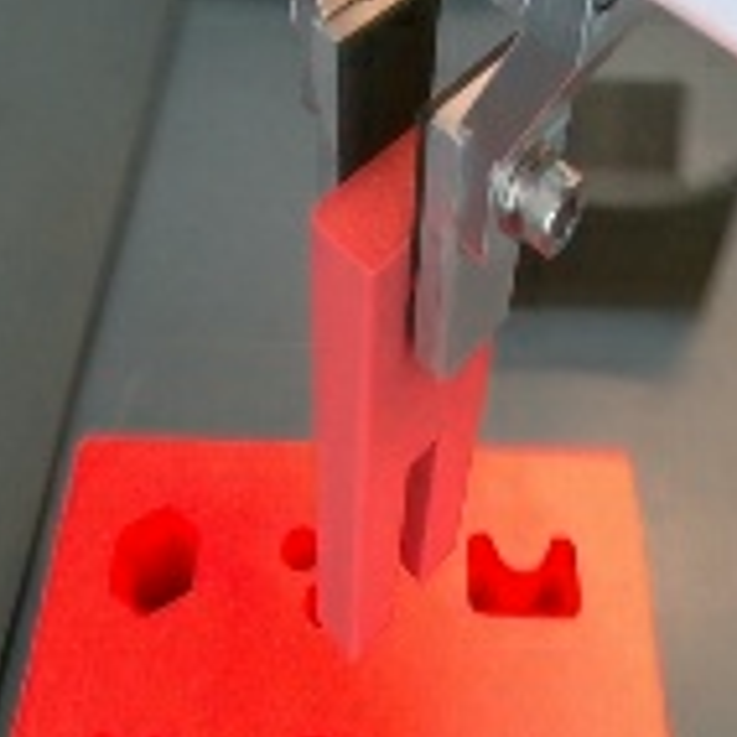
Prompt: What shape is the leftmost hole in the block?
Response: Hexagonal

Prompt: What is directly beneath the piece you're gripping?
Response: A red block with holes

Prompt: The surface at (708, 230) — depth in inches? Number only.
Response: 15.8

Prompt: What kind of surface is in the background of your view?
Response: It is a plain, smooth grey surface.

